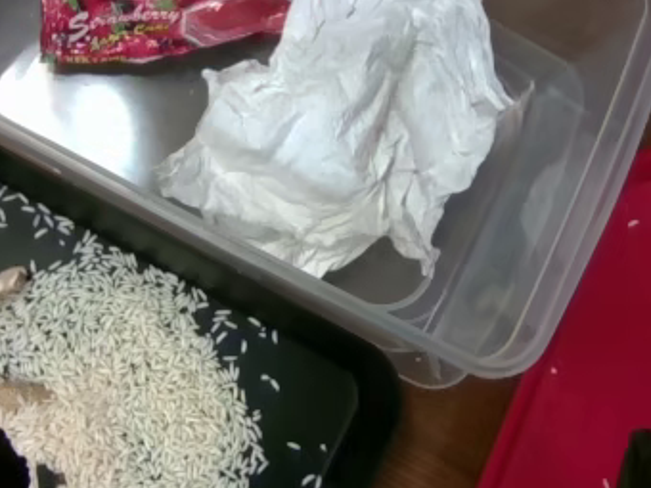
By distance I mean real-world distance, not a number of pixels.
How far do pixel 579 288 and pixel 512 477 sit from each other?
9.9 cm

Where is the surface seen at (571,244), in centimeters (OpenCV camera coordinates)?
(8.3, 0.0, 21.1)

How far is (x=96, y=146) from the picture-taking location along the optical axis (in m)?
0.295

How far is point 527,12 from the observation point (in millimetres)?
307

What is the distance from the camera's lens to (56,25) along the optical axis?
29.1 cm

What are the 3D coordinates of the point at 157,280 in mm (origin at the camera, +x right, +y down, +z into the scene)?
(-78, 17, 287)

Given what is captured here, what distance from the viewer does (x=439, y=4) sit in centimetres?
29.9

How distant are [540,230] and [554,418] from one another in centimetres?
9.1

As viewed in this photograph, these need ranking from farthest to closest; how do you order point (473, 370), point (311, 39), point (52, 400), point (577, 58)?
point (577, 58), point (311, 39), point (52, 400), point (473, 370)

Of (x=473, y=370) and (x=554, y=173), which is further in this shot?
(x=554, y=173)

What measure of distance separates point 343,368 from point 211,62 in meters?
0.164

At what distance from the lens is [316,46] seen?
11.39 inches

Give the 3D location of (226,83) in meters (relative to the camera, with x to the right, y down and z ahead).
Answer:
(-0.045, -0.073, 0.283)

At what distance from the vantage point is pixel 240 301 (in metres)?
0.287

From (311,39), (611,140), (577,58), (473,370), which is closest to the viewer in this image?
(473,370)

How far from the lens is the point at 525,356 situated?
0.639 ft

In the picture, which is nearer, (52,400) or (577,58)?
(52,400)

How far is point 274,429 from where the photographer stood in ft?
0.920

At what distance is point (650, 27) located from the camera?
0.781 ft

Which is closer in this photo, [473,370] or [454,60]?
[473,370]

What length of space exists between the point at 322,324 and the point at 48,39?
185 mm

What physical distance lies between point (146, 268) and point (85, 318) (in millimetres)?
35

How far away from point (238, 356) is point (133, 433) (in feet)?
0.184
